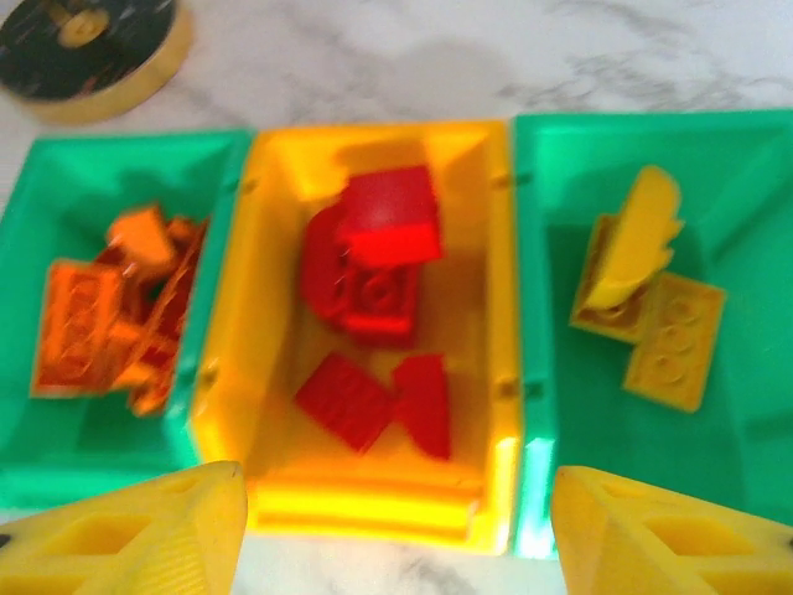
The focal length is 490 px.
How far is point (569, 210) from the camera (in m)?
0.261
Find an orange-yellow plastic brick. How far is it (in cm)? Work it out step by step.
Location: (670, 362)
Edge pixels: (646, 332), (711, 352)
Size in the image = √((711 − 646)² + (352 − 332)²) = 68 px
Real size ≈ 3.1 cm
Distance from the camera = focal length × real size ÷ size in the image = 490 × 3.1 ÷ 68 = 22.3 cm
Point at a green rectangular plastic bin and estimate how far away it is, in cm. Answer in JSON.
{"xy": [78, 182], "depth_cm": 25.8}
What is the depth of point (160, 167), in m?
0.252
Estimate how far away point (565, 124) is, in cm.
21.0
